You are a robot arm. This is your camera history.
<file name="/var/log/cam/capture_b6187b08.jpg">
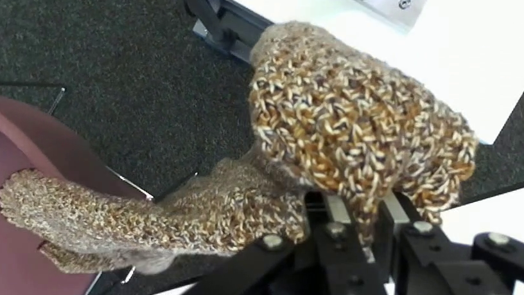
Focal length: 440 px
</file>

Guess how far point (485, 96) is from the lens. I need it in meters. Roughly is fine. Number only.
0.6
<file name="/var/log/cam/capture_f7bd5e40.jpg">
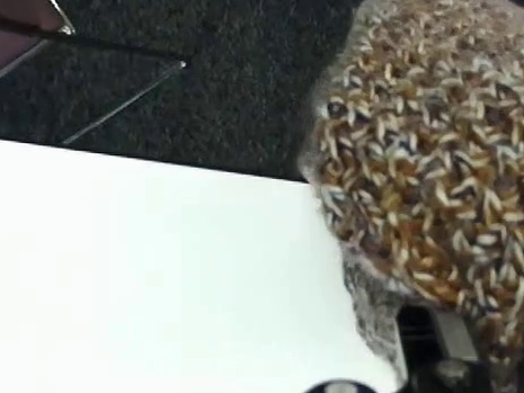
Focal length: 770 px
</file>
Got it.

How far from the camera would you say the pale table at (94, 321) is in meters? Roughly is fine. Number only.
0.6
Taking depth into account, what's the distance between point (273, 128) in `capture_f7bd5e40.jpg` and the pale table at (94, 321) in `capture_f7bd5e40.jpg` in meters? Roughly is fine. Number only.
0.8
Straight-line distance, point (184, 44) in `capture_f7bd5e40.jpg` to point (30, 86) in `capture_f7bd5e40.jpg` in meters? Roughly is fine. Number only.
0.3
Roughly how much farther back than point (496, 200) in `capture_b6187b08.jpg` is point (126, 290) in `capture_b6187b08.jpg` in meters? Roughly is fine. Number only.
0.8
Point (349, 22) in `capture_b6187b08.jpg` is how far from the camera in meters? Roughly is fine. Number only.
0.6
